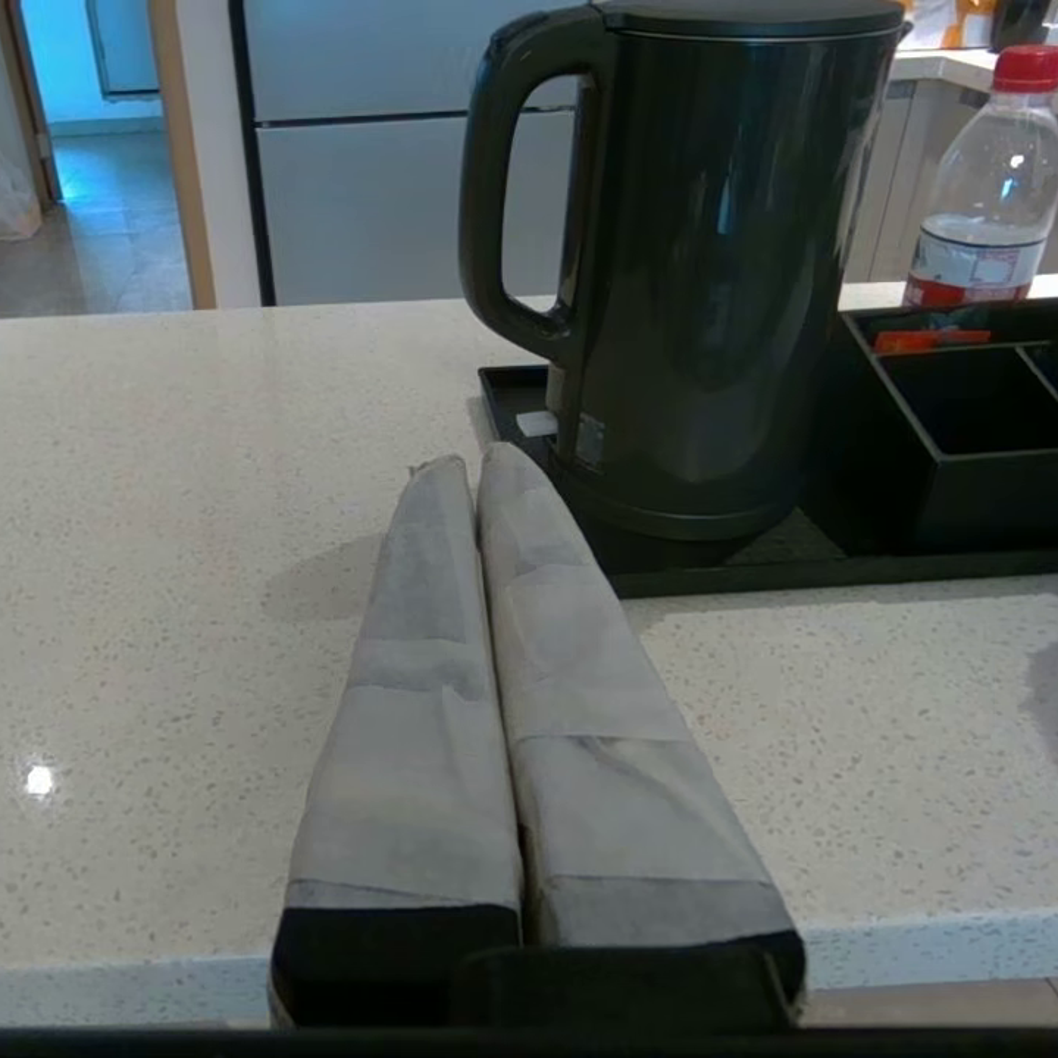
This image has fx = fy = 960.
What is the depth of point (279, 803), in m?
0.37
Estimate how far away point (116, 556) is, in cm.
51.6
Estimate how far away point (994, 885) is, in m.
0.34
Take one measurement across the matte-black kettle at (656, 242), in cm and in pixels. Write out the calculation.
Actual span ≈ 18.2 cm
Edge pixels: (460, 199), (839, 282)
Span in the image = √((839 − 460)² + (282 − 199)²) = 388 px
